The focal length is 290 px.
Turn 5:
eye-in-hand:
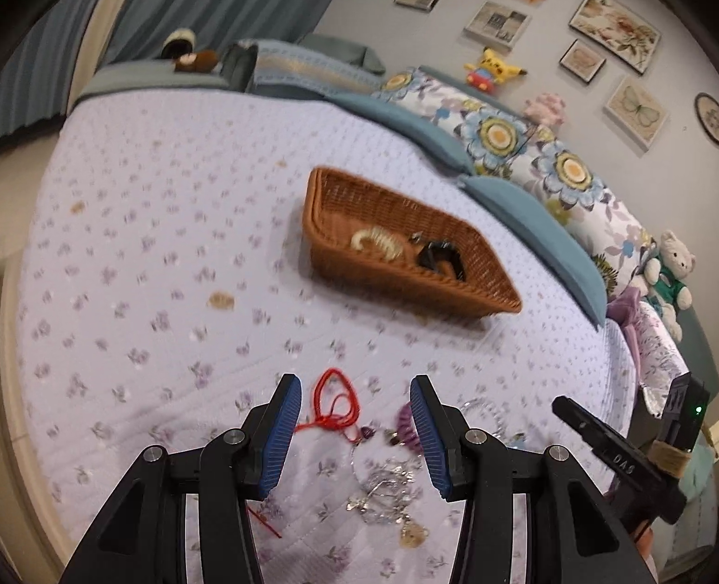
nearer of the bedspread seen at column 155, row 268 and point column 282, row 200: the bedspread seen at column 155, row 268
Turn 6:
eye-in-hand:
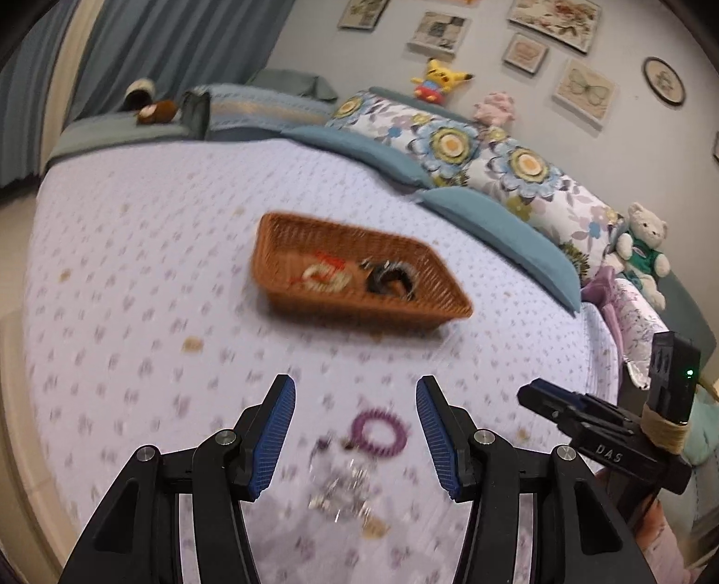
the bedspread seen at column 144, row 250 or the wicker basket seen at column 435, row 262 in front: the bedspread
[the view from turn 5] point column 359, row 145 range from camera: 74 centimetres
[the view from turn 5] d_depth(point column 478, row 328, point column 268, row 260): 9 centimetres
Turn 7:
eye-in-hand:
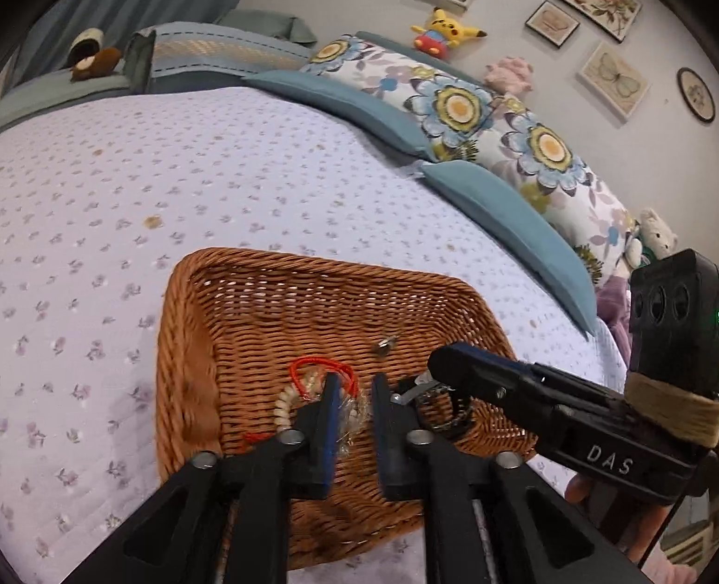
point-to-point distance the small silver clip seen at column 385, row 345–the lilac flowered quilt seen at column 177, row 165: 36 centimetres
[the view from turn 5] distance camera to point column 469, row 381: 28 centimetres
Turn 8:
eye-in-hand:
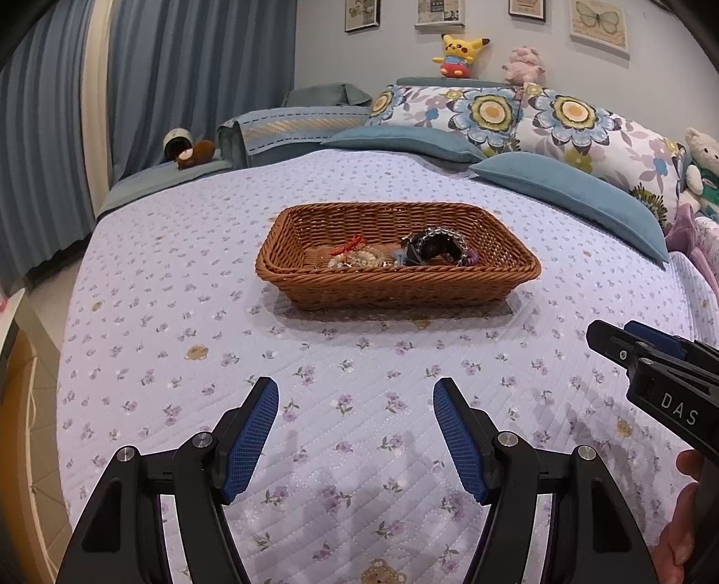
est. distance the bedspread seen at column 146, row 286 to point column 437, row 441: 38 centimetres
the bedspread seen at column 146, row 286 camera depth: 31 centimetres
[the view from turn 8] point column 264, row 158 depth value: 103 centimetres
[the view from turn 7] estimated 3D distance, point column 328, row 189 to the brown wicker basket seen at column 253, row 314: 32 centimetres
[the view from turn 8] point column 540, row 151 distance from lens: 74 centimetres
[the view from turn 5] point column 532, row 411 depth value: 29 centimetres
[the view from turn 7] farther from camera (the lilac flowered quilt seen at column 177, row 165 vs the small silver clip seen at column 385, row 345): the lilac flowered quilt
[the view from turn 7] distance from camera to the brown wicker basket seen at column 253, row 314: 21 centimetres
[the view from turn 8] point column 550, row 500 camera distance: 12 centimetres
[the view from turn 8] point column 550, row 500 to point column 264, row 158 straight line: 124 centimetres
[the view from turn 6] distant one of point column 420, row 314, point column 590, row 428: point column 420, row 314
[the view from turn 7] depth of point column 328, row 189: 46 centimetres
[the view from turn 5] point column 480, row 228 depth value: 68 centimetres
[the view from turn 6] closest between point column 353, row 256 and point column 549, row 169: point column 353, row 256
